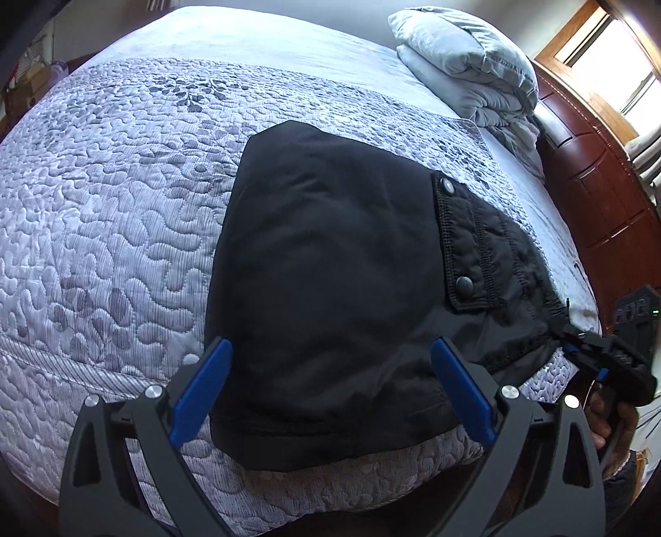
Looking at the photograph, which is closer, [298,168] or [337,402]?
[337,402]

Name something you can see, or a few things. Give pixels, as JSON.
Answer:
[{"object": "dark wooden headboard", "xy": [599, 186]}, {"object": "quilted bed", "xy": [116, 215]}]

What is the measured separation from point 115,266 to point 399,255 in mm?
214

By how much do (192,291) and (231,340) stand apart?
0.081m

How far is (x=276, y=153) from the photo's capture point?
15.4cm

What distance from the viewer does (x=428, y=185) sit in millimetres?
188

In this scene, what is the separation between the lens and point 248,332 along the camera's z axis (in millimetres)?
116

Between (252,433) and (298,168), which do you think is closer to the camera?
(252,433)

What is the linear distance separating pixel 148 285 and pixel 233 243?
0.293 ft

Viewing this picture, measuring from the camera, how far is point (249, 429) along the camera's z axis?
103mm

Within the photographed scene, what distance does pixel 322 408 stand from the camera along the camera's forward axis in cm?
10.5

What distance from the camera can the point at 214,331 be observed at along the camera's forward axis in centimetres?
12.0

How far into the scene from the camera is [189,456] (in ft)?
0.394

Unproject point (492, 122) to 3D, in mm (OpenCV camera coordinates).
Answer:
(678, -633, 779)

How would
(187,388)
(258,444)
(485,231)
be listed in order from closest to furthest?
(187,388) < (258,444) < (485,231)

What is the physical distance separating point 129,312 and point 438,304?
0.221 metres

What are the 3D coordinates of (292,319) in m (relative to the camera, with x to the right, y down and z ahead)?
(-0.020, 0.023, 0.121)

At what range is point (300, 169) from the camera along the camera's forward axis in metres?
0.154
